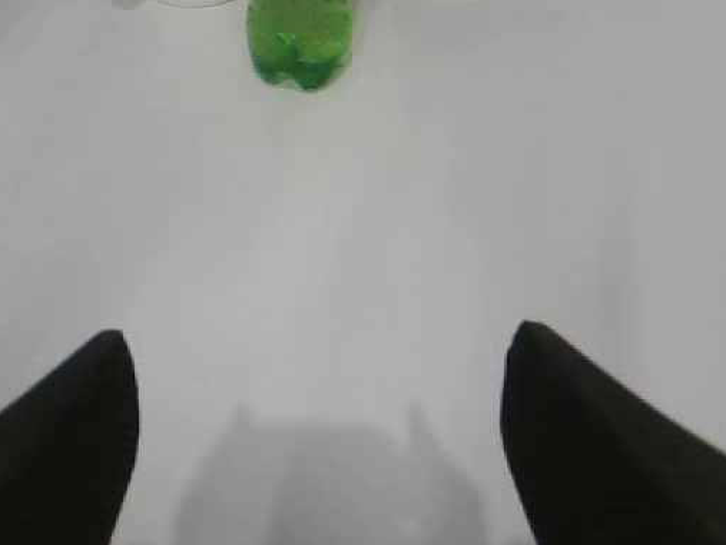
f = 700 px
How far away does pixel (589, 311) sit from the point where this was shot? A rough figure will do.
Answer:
Close to 12 inches.
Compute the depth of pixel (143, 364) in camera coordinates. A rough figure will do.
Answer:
It's about 11 inches away.
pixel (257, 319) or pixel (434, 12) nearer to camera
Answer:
Closer: pixel (257, 319)
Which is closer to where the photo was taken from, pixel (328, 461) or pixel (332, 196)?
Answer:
Pixel (328, 461), I think.
